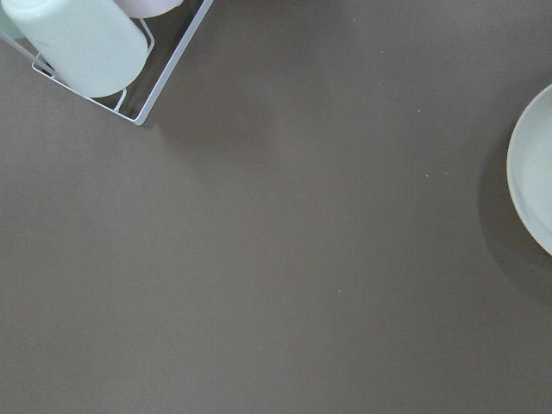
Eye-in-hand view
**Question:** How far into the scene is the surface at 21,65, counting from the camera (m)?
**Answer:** 0.434m.

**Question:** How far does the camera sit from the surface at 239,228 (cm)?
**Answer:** 39.7cm.

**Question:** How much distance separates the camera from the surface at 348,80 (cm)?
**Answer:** 40.6cm.

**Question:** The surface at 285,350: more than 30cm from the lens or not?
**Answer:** Yes.

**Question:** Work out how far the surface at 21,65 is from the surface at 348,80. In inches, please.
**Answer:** 13.9in.

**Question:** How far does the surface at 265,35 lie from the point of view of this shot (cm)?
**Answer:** 41.8cm.

